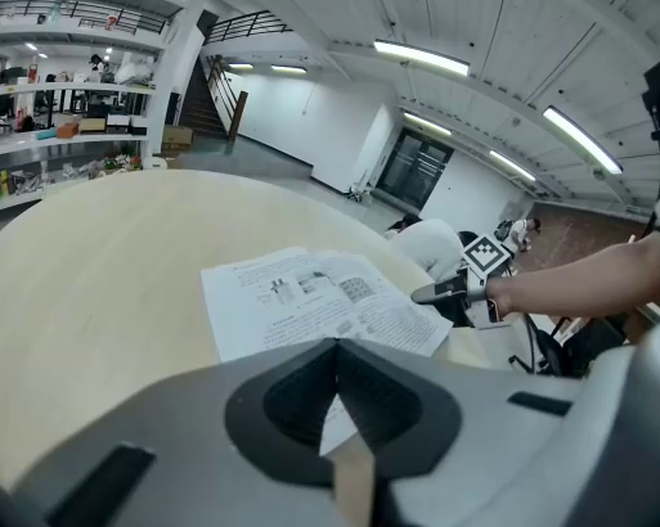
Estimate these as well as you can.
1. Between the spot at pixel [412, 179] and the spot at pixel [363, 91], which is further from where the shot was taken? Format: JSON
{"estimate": "spot at pixel [412, 179]"}
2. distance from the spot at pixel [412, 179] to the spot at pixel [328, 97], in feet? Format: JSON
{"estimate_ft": 10.3}
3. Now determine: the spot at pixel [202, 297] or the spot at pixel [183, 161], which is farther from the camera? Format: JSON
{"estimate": "spot at pixel [183, 161]"}
